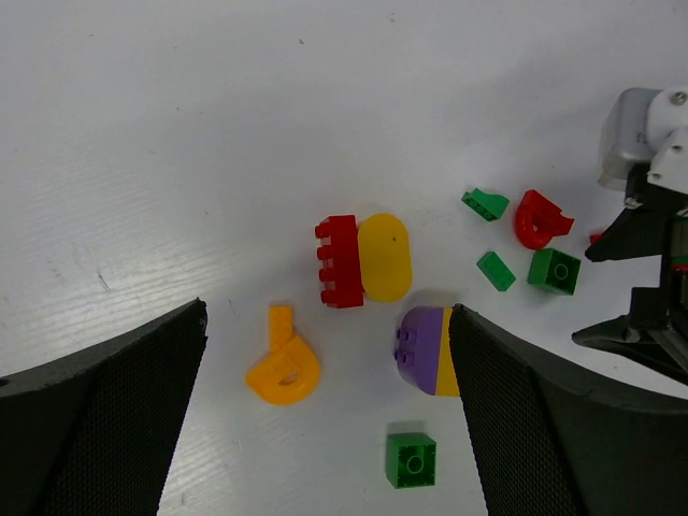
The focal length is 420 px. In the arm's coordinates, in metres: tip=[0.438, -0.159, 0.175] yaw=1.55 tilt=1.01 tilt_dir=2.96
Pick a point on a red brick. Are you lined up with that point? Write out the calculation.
Red brick: pixel (341, 261)
Going straight down, the gripper lands at: (280, 308)
Offset right in the picture ≈ 0.038 m
Offset up in the picture ≈ 0.032 m
Picture right, in the arm's axes = (cos(yaw), sin(yaw)) = (cos(1.55), sin(1.55)) = (0.021, 1.000)
Picture up, in the arm's axes = (-sin(yaw), cos(yaw)) = (-1.000, 0.021)
Move = offset right * picture right + offset up * picture up = 0.038 * (0.021, 1.000) + 0.032 * (-1.000, 0.021) = (-0.031, 0.039) m
New position = tip + move = (0.438, -0.159) + (-0.031, 0.039) = (0.407, -0.120) m
Length of the move = sqrt((-0.031)^2 + 0.039^2) = 0.050 m
Lined up (within 0.02 m)? 0.050 >= 0.02, so no
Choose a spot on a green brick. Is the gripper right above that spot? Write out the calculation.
Green brick: pixel (411, 460)
Going straight down, the gripper lands at: (280, 308)
Offset right in the picture ≈ 0.099 m
Offset up in the picture ≈ -0.112 m
Picture right, in the arm's axes = (cos(yaw), sin(yaw)) = (cos(1.55), sin(1.55)) = (0.021, 1.000)
Picture up, in the arm's axes = (-sin(yaw), cos(yaw)) = (-1.000, 0.021)
Move = offset right * picture right + offset up * picture up = 0.099 * (0.021, 1.000) + (-0.112) * (-1.000, 0.021) = (0.114, 0.097) m
New position = tip + move = (0.438, -0.159) + (0.114, 0.097) = (0.552, -0.062) m
Length of the move = sqrt(0.114^2 + 0.097^2) = 0.150 m
Lined up (within 0.02 m)? 0.150 >= 0.02, so no
